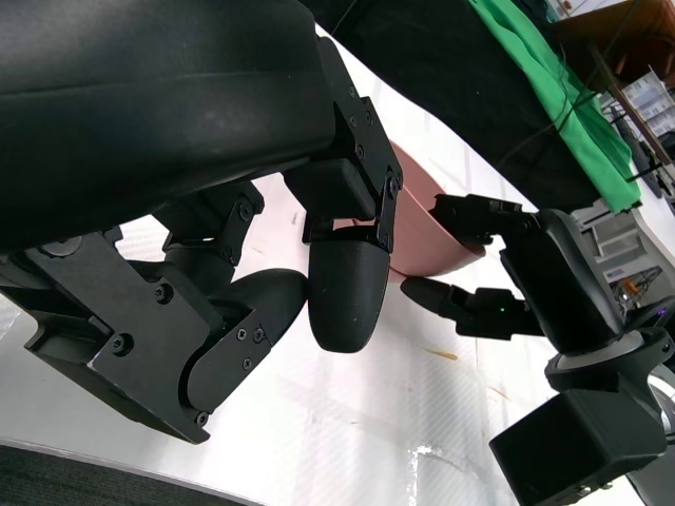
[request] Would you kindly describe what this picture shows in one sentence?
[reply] Black robotic grippers are positioned around a pinkish, bowl-like object on a white table, with black and green fabric and a cluttered room in the background.
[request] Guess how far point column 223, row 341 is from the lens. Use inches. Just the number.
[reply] 3.9
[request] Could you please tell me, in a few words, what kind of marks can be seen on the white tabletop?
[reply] Small orange-brown streaks
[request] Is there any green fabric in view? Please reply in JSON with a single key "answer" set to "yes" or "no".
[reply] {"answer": "yes"}
